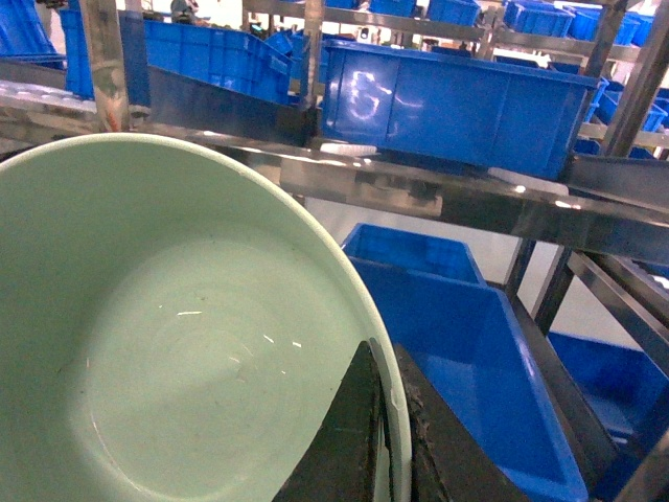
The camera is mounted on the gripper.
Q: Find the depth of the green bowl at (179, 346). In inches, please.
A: about 4.8in
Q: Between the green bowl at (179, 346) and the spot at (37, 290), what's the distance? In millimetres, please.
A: about 40mm
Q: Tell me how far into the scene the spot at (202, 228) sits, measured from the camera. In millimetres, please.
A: about 113mm
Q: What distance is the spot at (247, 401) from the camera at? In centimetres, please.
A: about 11.8cm
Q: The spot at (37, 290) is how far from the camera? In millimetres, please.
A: about 112mm
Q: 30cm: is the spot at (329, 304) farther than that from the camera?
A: no
